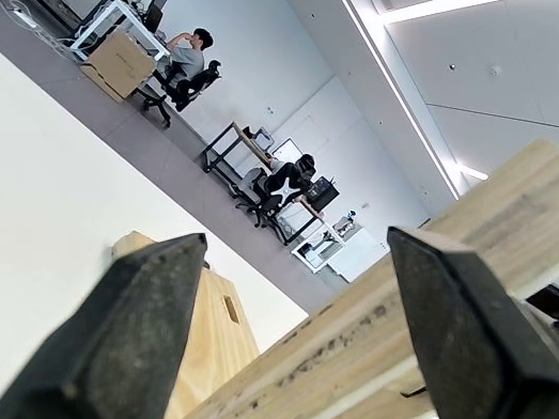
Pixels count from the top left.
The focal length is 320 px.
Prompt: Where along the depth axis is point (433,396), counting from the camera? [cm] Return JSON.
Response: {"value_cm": 7.1}

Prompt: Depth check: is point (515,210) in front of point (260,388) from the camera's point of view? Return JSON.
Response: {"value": true}

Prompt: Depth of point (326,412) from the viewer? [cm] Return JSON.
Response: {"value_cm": 13.8}

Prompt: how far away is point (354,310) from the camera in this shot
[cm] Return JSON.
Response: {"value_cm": 15.6}

